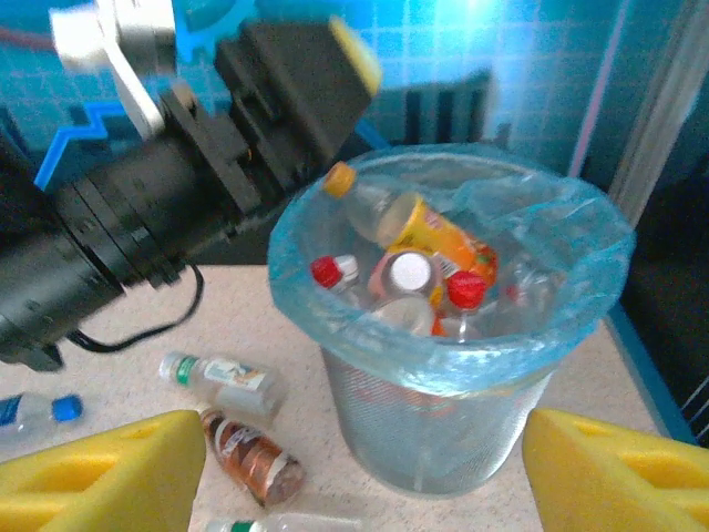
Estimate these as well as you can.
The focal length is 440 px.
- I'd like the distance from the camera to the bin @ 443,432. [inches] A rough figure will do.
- roughly 14 in
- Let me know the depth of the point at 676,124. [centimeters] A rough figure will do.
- roughly 53 cm
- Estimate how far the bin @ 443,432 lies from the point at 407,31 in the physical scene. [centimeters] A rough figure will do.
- roughly 45 cm
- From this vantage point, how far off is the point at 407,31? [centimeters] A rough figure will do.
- roughly 52 cm
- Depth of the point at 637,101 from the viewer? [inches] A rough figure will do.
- roughly 22 in
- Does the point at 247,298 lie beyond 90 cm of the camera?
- no
